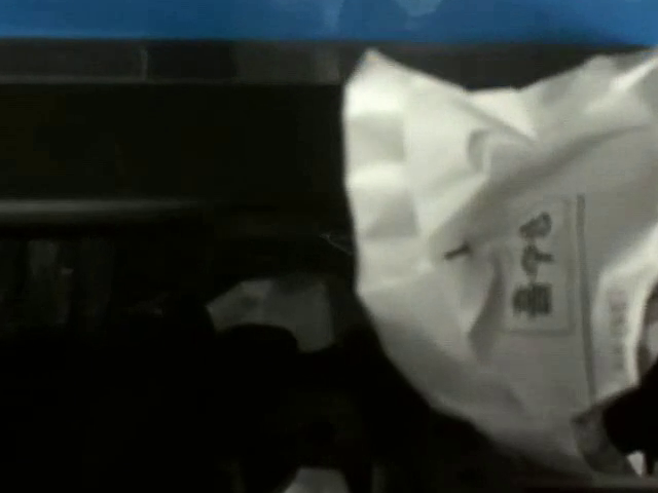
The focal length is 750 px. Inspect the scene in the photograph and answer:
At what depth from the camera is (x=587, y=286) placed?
0.098 meters

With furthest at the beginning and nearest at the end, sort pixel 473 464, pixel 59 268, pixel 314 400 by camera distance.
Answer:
pixel 59 268
pixel 314 400
pixel 473 464

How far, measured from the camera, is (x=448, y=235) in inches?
3.96

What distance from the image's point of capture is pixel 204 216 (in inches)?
4.16

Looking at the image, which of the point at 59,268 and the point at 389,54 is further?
the point at 59,268

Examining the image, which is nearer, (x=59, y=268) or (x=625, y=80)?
(x=625, y=80)

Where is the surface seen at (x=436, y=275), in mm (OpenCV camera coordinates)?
(14, 4, 100)

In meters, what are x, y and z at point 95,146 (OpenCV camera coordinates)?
(-0.032, -0.014, 0.104)

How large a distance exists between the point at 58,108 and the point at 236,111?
2.4 centimetres

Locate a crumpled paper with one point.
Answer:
(519,240)

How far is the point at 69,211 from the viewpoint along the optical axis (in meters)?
0.103

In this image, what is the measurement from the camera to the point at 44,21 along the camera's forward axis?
106 mm

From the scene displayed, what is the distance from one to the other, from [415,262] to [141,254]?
1.325 ft

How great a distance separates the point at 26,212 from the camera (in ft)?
0.337

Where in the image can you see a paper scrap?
(280, 305)

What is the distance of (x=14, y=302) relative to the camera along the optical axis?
46.8 cm

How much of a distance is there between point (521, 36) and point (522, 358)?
0.162ft

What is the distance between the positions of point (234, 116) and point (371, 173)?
2.2 cm

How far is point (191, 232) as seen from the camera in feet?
0.359
